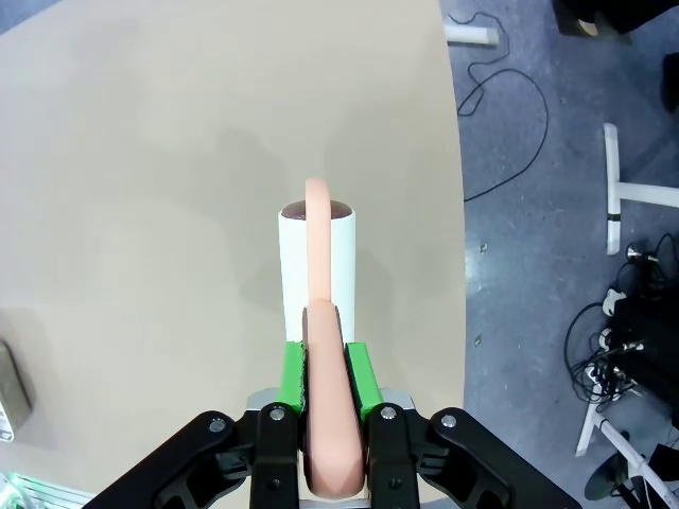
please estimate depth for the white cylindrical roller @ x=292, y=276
It's about 20.0 centimetres away.

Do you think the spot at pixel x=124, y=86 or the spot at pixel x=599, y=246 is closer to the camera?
It looks like the spot at pixel x=124, y=86 is nearer.

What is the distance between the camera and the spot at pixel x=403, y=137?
Estimated at 30.0 centimetres.

